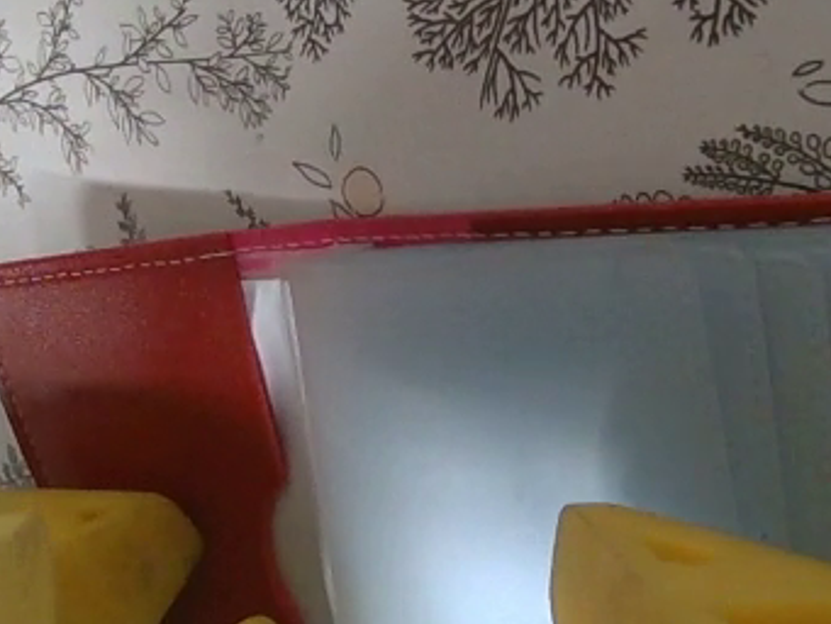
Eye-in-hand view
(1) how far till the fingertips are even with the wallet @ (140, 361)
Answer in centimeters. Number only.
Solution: 6.3
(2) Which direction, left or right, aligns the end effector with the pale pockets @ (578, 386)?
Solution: right
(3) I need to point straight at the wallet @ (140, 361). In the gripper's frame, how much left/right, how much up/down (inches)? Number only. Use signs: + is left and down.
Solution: [1.0, 0.9]
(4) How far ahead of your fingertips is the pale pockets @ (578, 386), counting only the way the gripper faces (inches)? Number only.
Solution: 0.6
